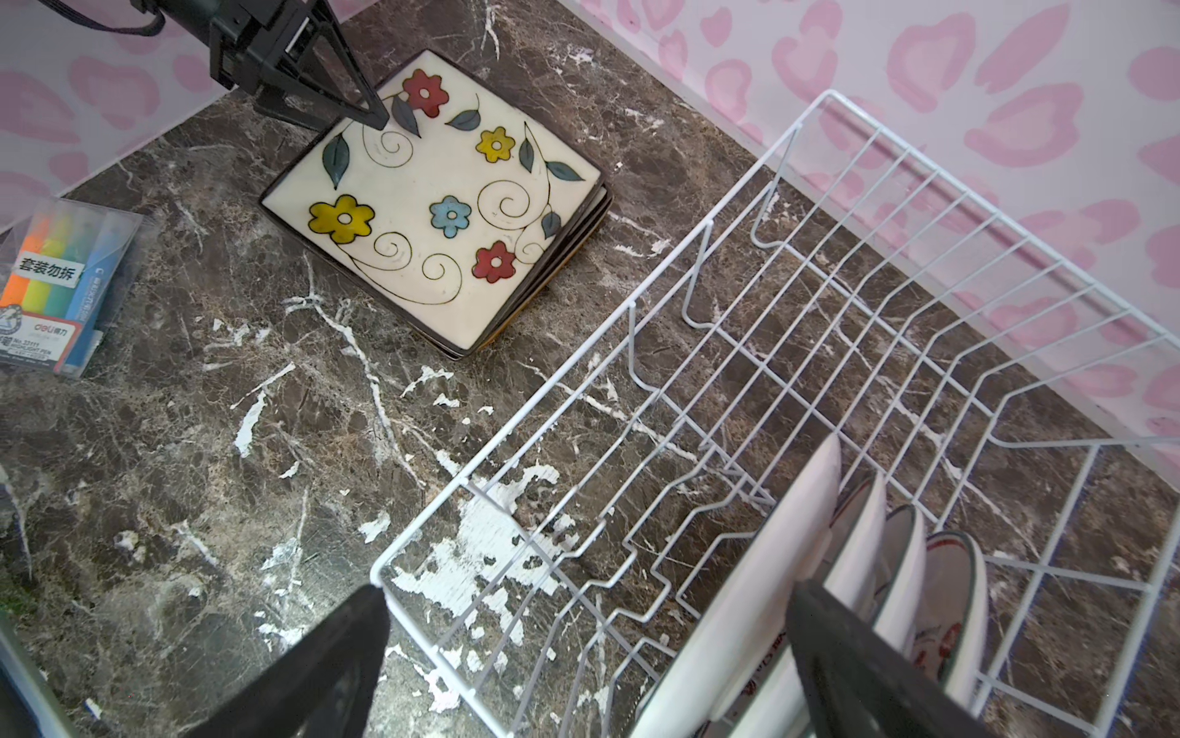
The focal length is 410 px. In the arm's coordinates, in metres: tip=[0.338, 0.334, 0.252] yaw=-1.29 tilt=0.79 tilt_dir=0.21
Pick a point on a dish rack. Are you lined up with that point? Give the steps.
Dish rack: pixel (600, 544)
Going straight down, the gripper lands at: (561, 544)
Offset right in the picture ≈ 0.030 m
Offset up in the picture ≈ 0.000 m
Picture right, in the arm's axes = (cos(yaw), sin(yaw)) = (cos(-1.29), sin(-1.29)) = (0.277, -0.961)
Picture up, in the arm's axes = (-sin(yaw), cos(yaw)) = (0.961, 0.277)
Move = offset right × picture right + offset up × picture up = 0.030 × (0.277, -0.961) + 0.000 × (0.961, 0.277) = (0.008, -0.029) m
New position = tip + move = (0.338, 0.334) + (0.008, -0.029) = (0.346, 0.305) m
Length of the move = √(0.008² + (-0.029)²) = 0.030 m
Lined up (within 0.02 m)? 0.030 ≥ 0.02, so no
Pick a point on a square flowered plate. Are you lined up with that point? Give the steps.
Square flowered plate: pixel (452, 206)
Going straight down, the gripper lands at: (561, 544)
Offset right in the picture ≈ -0.101 m
Offset up in the picture ≈ 0.264 m
Picture right, in the arm's axes = (cos(yaw), sin(yaw)) = (cos(-1.29), sin(-1.29)) = (0.277, -0.961)
Picture up, in the arm's axes = (-sin(yaw), cos(yaw)) = (0.961, 0.277)
Move = offset right × picture right + offset up × picture up = -0.101 × (0.277, -0.961) + 0.264 × (0.961, 0.277) = (0.226, 0.170) m
New position = tip + move = (0.338, 0.334) + (0.226, 0.170) = (0.564, 0.504) m
Length of the move = √(0.226² + 0.170²) = 0.283 m
Lined up (within 0.02 m)? 0.283 ≥ 0.02, so no
